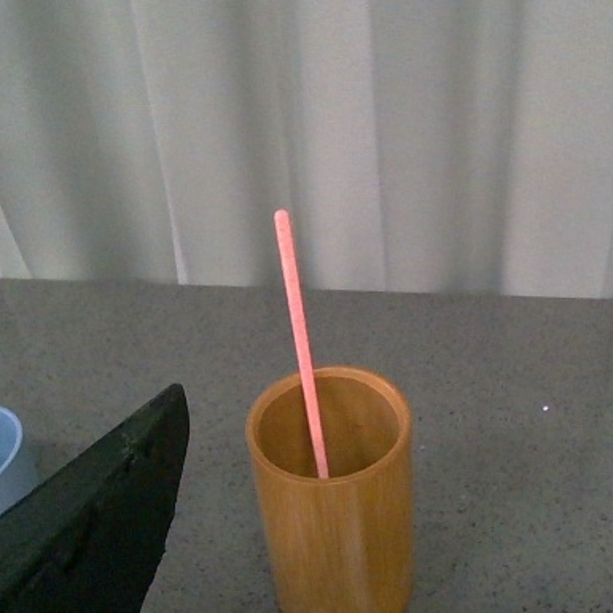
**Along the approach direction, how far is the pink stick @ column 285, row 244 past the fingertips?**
0.188 metres

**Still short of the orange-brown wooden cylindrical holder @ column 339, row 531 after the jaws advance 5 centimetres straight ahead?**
yes

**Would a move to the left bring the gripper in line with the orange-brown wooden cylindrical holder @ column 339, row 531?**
yes

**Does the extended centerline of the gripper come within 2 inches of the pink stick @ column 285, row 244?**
no

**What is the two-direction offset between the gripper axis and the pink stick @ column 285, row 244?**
left by 0.055 metres and down by 0.074 metres

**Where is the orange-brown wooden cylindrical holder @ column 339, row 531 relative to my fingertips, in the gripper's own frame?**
left by 0.029 metres, down by 0.184 metres and forward by 0.114 metres

